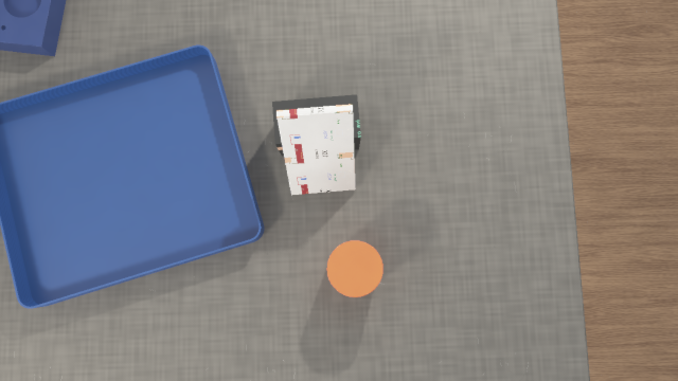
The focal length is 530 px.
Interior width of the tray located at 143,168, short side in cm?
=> 18.8
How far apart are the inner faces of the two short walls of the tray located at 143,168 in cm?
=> 22.0
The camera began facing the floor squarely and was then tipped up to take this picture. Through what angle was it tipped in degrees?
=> 7
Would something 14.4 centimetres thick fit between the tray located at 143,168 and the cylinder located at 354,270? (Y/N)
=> N
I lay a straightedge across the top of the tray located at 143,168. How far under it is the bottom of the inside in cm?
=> 2.0
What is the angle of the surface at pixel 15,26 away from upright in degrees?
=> 90
